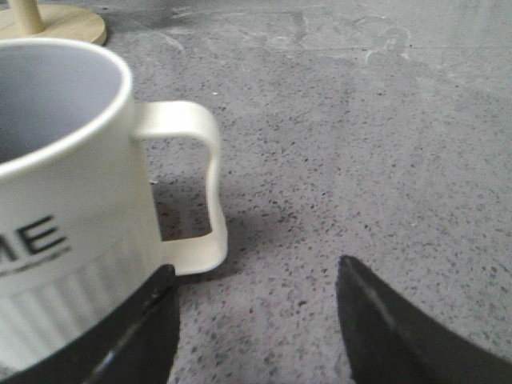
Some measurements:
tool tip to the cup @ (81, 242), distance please Distance is 54 mm.
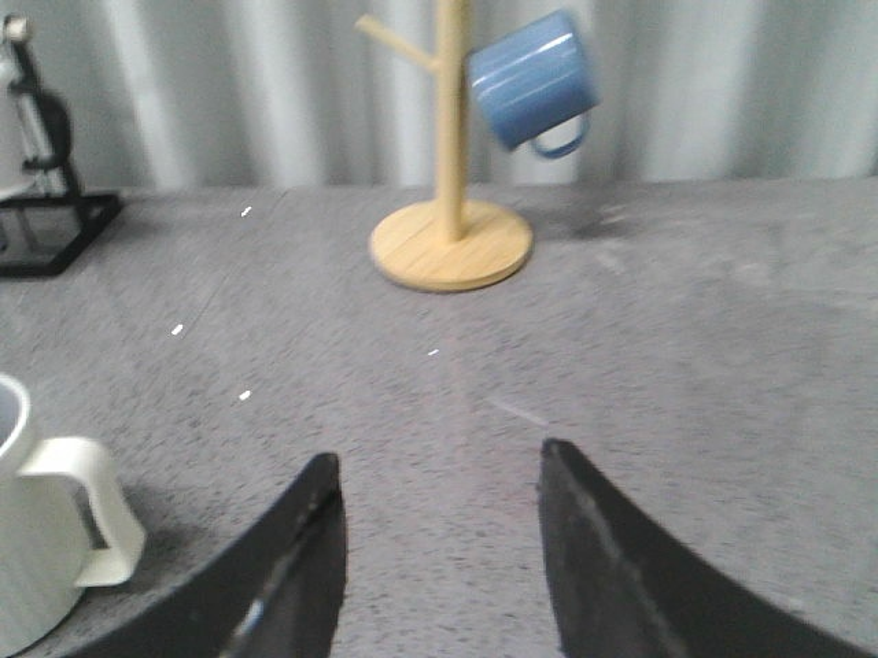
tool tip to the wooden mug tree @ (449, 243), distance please Distance is 420 mm.
